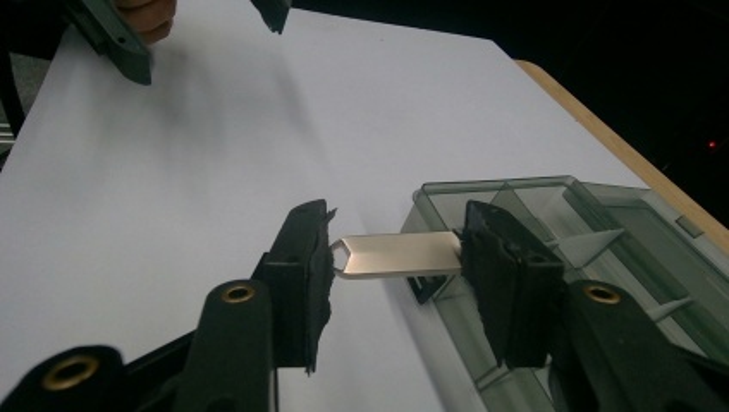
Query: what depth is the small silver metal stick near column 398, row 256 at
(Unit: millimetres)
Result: 90 mm.
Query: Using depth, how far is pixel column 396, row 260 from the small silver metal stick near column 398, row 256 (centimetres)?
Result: 0.1 cm.
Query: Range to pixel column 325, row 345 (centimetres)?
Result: 17.4 cm.
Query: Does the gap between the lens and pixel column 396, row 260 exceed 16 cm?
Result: Nope.
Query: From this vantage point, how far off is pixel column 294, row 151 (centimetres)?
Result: 26.5 cm.
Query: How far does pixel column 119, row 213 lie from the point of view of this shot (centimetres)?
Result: 19.3 cm.
